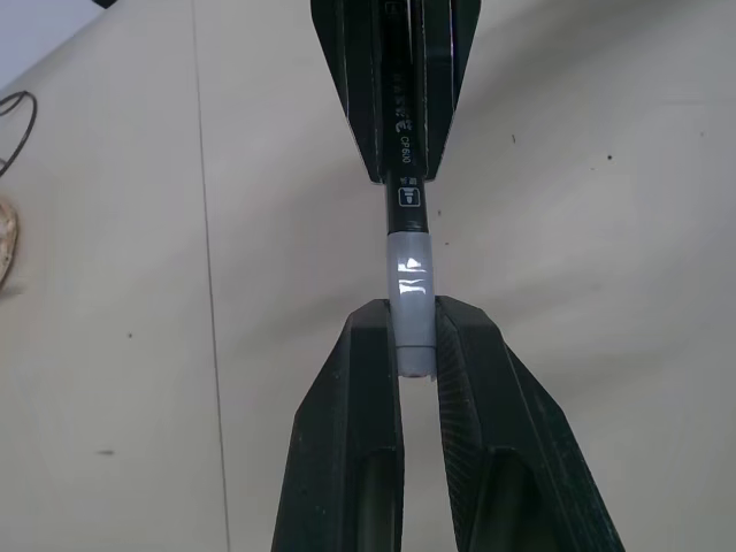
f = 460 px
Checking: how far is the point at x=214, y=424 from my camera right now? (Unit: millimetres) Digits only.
227
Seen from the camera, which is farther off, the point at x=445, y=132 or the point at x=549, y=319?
point at x=549, y=319
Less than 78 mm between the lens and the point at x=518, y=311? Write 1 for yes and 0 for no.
0
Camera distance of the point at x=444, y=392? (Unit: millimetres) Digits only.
81
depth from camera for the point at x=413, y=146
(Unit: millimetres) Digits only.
102
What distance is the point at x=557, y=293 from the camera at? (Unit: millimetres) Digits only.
185
